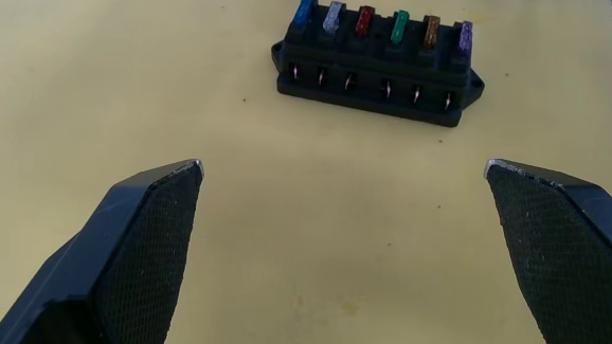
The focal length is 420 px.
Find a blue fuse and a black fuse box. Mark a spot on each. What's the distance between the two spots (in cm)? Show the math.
Blue fuse: at (301, 19), depth ≈ 20.1 cm
Black fuse box: at (400, 67), depth ≈ 19.5 cm
Offset in the image plane ≈ 5.2 cm
Depth offset = 20.1 - 19.5 = 0.6 cm
Distance = sqrt(offset in the image plane^2 + depth offset^2) = sqrt(5.2^2 + 0.6^2) = 5.2 cm
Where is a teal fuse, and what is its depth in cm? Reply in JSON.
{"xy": [402, 17], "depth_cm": 19.5}
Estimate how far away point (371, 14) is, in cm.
20.0
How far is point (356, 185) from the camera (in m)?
0.186
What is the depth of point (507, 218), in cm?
9.5
